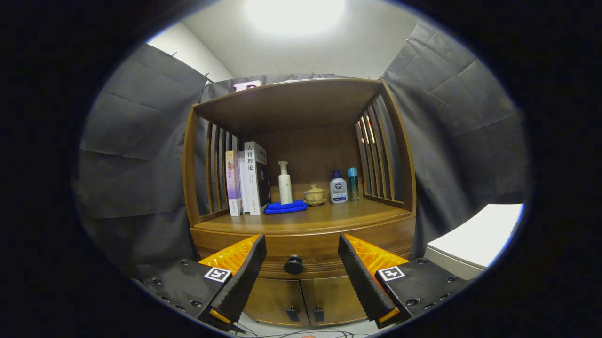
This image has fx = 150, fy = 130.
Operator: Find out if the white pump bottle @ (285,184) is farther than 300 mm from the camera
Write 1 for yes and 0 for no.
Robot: 1
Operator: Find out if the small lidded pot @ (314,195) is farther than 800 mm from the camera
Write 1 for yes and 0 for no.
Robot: 0
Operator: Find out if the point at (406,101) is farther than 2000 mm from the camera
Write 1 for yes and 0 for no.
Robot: 0
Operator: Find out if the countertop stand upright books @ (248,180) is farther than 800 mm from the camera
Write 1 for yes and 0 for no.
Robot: 0
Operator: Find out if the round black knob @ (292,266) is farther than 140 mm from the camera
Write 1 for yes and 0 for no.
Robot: 1
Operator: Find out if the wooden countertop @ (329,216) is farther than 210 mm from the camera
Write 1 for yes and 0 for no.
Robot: 1
